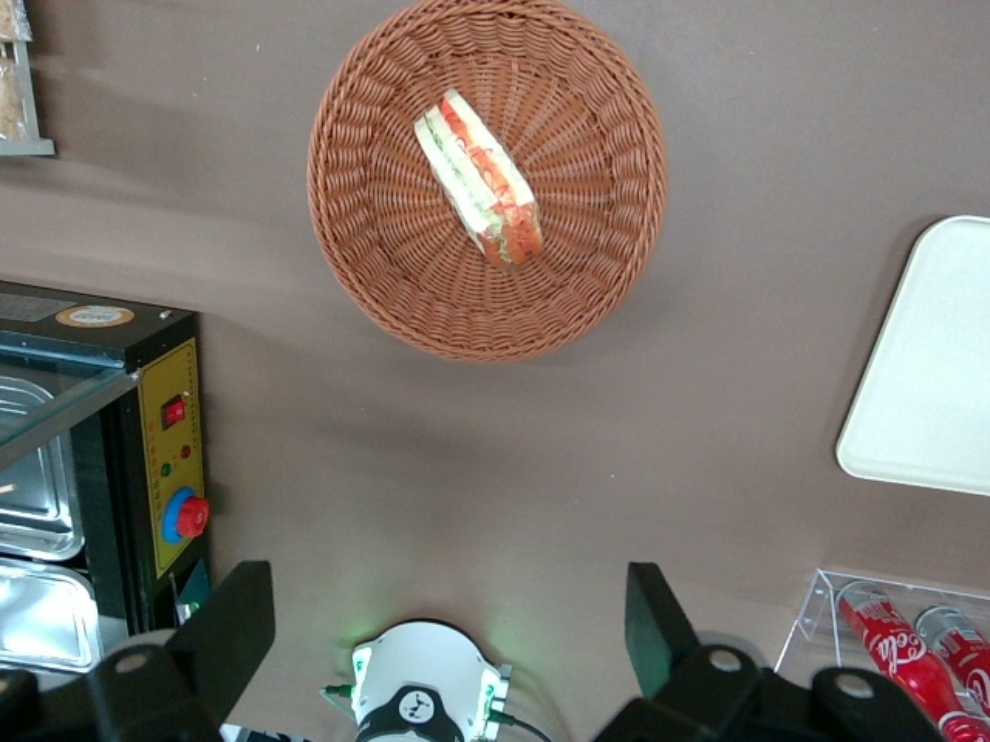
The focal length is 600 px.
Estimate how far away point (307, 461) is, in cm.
66.6
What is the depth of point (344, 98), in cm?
47.3
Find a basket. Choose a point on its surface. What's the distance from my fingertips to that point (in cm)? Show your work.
Where the fingertips would meet: pixel (454, 571), depth ≈ 16.3 cm
Basket: pixel (551, 85), depth ≈ 49.7 cm
Ahead = object depth - fingertip depth = 49.7 - 16.3 = 33.4 cm
Right of the fingertips ≈ 5.6 cm
Down from the fingertips ≈ -29.7 cm
Distance = √(ahead² + right² + down²) = √(33.4² + 5.6² + (-29.7)²) = 45.0 cm
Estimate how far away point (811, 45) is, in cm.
48.2
